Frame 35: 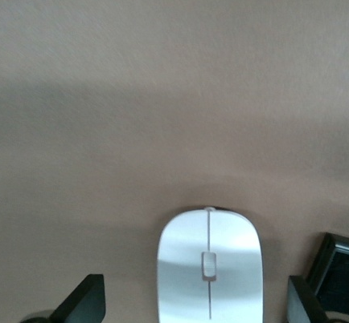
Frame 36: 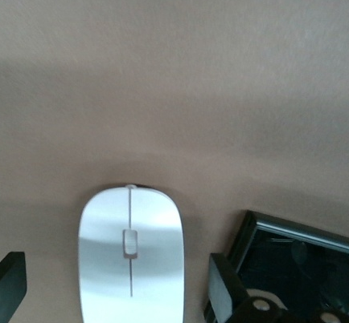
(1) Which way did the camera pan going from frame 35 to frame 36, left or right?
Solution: right
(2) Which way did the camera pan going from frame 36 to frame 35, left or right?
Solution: left
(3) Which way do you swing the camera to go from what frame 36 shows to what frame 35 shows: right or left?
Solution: left
